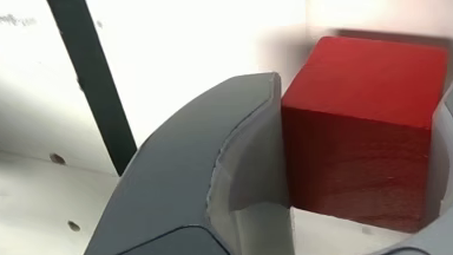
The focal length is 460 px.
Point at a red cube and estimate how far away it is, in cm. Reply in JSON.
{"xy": [359, 108], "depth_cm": 11.2}
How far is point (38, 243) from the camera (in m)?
0.342
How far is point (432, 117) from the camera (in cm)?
10.5
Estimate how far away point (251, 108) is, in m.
0.103
